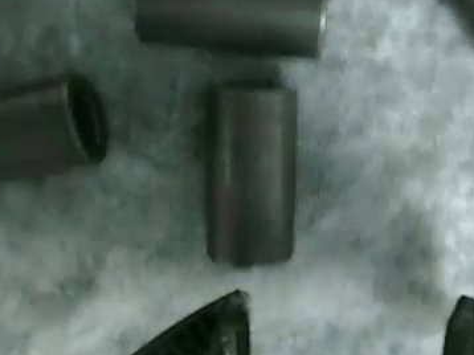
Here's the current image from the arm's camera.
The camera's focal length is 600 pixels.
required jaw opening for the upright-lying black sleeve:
1.8 cm.
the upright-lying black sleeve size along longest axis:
3.6 cm.
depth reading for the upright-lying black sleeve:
11.6 cm.
